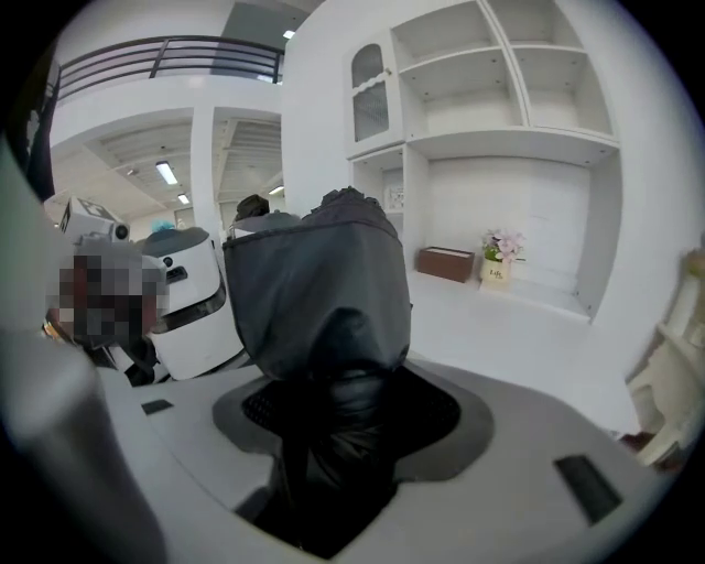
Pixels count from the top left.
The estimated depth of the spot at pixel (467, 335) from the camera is 12 inches.
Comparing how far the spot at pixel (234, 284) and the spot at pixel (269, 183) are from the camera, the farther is the spot at pixel (269, 183).
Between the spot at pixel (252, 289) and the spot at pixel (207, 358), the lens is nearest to the spot at pixel (252, 289).
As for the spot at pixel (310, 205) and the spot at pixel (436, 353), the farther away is the spot at pixel (310, 205).
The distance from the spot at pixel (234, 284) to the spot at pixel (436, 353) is 13 inches.
